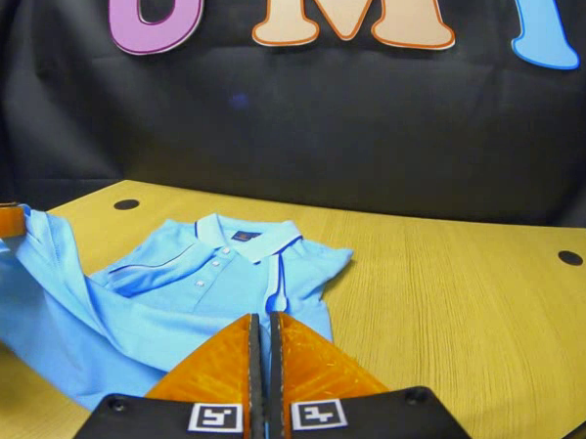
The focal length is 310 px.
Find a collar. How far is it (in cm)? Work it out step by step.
Pixel: (279, 233)
Edges: (197, 235), (289, 243)
Apparent size = √((289 − 197)² + (243 − 235)²) = 92 px
True size ≈ 14.4 cm
Distance from the camera = focal length × true size ÷ apparent size = 310 × 14.4 ÷ 92 = 48.5 cm
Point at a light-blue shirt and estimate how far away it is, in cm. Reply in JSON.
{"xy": [248, 265], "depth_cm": 39.9}
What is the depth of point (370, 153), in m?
0.55
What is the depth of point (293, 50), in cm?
51.4
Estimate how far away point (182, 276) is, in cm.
36.4
